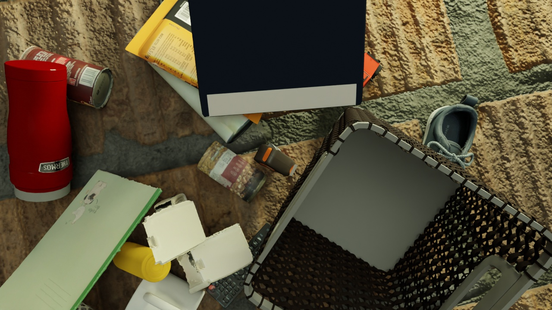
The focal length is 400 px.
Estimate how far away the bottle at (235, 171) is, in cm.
65.1
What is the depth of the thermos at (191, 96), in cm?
65.5
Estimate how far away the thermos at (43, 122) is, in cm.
59.5
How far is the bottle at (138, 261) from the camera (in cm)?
59.3
